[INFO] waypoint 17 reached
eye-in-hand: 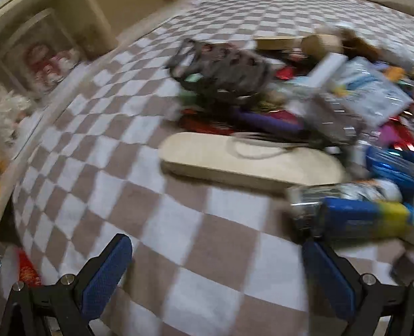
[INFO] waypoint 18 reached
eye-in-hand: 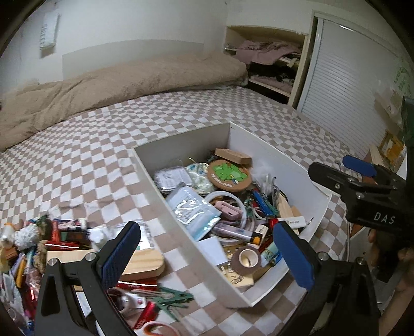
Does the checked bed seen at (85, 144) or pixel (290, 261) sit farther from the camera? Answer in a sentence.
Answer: Of the checked bed seen at (85, 144) and pixel (290, 261), the one sitting further away is the checked bed seen at (85, 144).
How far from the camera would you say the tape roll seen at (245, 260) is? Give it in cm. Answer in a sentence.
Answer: The estimated depth of the tape roll seen at (245, 260) from the camera is 20.6cm.
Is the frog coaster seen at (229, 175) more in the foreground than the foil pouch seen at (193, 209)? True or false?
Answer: False
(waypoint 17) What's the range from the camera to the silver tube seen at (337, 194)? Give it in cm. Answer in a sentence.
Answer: Relative to the camera, the silver tube seen at (337, 194) sits at a depth of 9.4cm.
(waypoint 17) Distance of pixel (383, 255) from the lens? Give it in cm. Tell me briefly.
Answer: Along the camera's viewing axis, pixel (383, 255) is 7.9cm out.
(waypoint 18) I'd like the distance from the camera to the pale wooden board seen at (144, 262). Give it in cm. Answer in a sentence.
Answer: The pale wooden board seen at (144, 262) appears at a camera distance of 19.8cm.
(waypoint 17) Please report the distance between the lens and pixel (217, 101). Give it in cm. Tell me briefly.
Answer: Pixel (217, 101) is at a depth of 16.5cm.
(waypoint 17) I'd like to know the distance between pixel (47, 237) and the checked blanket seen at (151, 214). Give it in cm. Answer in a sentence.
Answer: Taking depth into account, pixel (47, 237) and the checked blanket seen at (151, 214) are 13.4cm apart.
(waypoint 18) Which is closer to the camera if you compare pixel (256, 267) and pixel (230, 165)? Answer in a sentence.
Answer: Weighing pixel (256, 267) against pixel (230, 165) for camera distance, the nearer is pixel (256, 267).
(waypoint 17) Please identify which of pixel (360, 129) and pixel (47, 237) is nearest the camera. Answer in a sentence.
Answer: Of the two, pixel (360, 129) and pixel (47, 237), the one nearest the camera is pixel (360, 129).
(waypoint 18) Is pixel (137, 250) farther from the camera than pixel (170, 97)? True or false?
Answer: False
